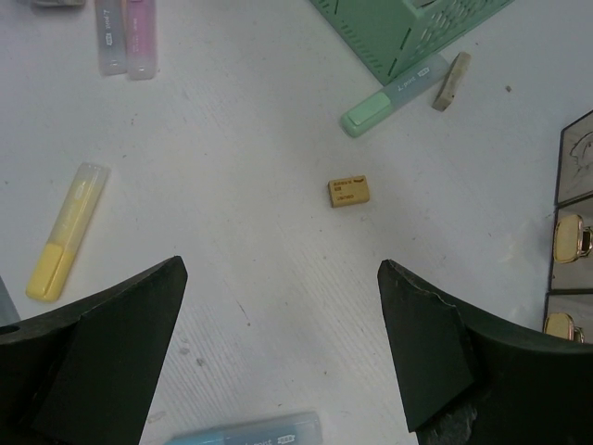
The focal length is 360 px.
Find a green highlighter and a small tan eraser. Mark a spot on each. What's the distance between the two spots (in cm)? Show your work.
Green highlighter: at (414, 81), depth ≈ 33.3 cm
Small tan eraser: at (348, 190), depth ≈ 31.0 cm
Offset across the image ≈ 12.2 cm
Depth offset = 33.3 - 31.0 = 2.3 cm
Total distance = sqrt(offset across the image^2 + depth offset^2) = sqrt(12.2^2 + 2.3^2) = 12.4 cm
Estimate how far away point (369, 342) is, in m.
0.30
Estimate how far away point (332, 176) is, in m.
0.33
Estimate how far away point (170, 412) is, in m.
0.28
